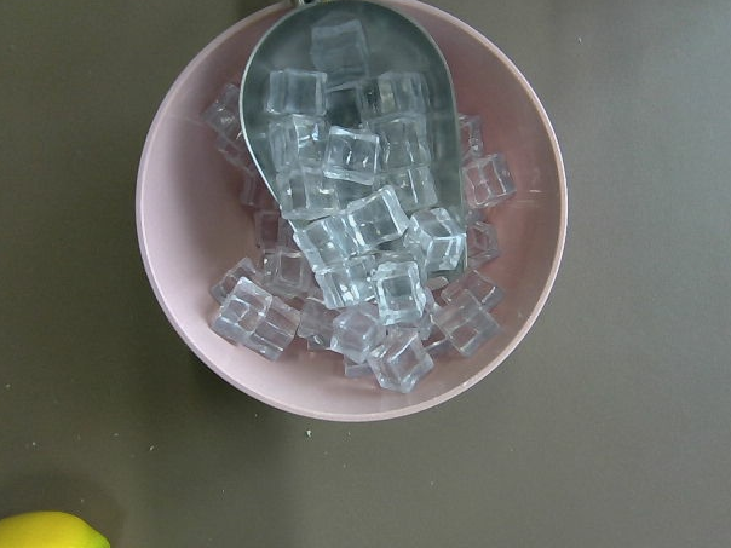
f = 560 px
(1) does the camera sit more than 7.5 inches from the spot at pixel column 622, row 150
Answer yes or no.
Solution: Yes
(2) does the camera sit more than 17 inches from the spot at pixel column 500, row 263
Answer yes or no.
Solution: No
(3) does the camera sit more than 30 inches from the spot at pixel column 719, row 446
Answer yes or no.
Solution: No
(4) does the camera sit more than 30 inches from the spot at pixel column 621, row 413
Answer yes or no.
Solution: No
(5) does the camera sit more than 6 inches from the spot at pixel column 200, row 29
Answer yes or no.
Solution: Yes
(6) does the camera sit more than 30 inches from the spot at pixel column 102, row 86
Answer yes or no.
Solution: No
